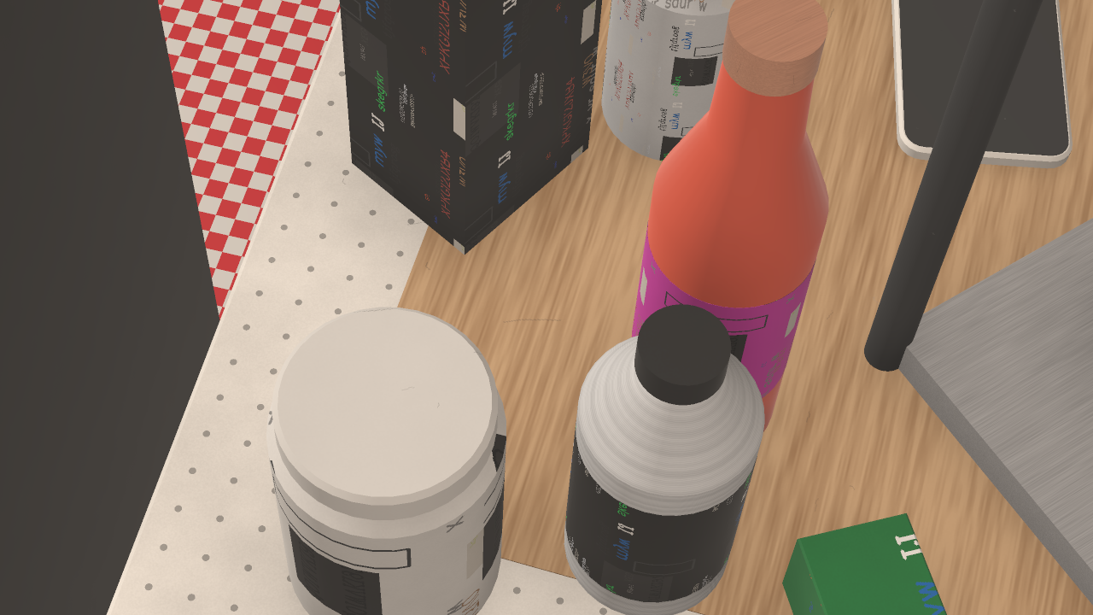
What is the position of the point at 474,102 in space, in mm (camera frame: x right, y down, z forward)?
(-27, -76, 751)

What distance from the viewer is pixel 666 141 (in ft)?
2.77

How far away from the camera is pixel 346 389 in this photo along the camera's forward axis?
659 millimetres

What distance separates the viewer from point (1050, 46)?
2.931 feet

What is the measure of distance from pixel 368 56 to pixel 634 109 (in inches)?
4.74

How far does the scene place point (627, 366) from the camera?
2.180ft

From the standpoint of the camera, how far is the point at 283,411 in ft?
2.15

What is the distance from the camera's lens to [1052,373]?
0.80 m

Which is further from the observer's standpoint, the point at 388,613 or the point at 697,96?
the point at 697,96

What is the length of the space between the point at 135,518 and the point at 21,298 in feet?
1.29

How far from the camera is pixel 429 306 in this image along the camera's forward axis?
821mm

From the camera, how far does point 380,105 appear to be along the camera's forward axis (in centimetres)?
79.9

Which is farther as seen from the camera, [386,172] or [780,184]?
[386,172]

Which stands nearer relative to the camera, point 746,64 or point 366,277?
point 746,64

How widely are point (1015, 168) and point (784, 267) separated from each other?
0.23 m

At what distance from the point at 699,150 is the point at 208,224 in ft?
4.28

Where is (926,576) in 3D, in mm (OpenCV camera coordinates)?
(136, 96, 722)
